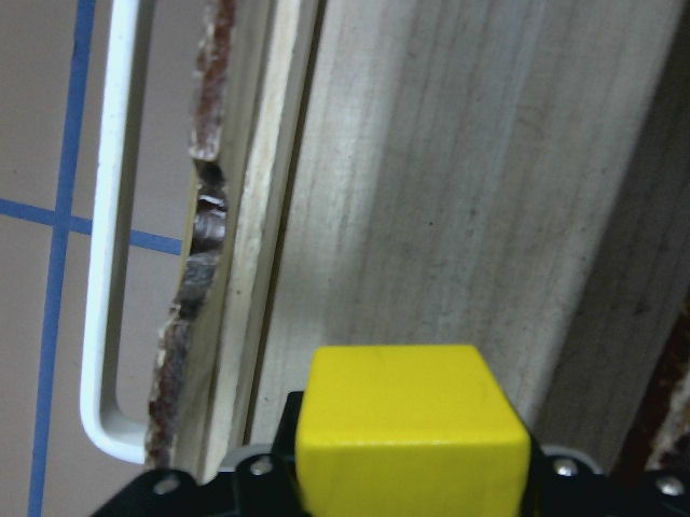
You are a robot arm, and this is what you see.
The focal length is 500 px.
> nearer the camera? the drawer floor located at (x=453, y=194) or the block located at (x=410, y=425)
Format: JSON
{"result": "block"}
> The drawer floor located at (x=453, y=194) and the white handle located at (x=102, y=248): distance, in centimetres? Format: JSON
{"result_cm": 12.6}
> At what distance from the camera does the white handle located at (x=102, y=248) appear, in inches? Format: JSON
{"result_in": 6.4}
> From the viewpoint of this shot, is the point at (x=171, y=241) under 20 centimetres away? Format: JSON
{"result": false}
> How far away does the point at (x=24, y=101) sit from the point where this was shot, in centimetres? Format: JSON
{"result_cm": 30.3}
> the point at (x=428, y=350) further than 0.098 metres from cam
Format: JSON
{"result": true}
